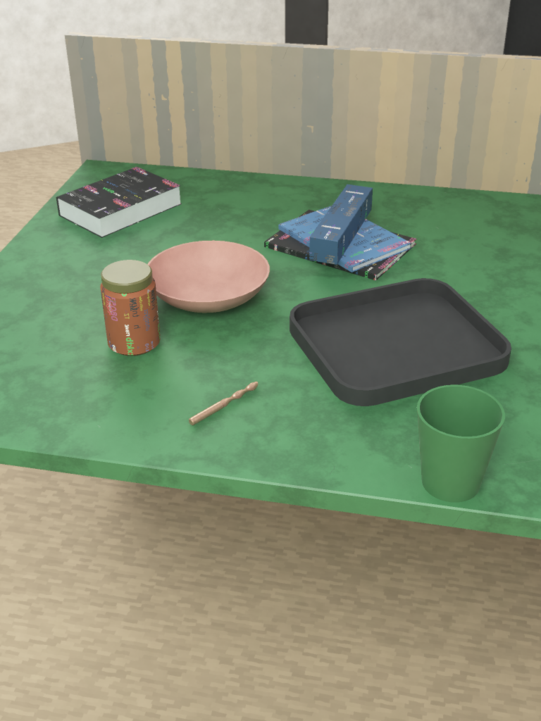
Range to the point at (89, 462)?

It's about 1.08 meters away.

Range to the tray at (397, 341)?

It's about 1.26 meters away.

Range to the box at (340, 224)?

It's about 1.43 meters away.

Range to the point at (456, 414)?

It's about 1.03 meters away.

Range to the bowl at (208, 275)?

It's about 1.41 meters away.

Range to the point at (63, 402)?

It's about 1.16 meters away.

Is the point at (360, 460) farther from the camera than the point at (58, 37), or is it the other way around?

Farther: the point at (58, 37)

Not the pixel distance, the real one: how far is the box at (340, 224) from the tray at (397, 341)?

Close to 0.25 meters.

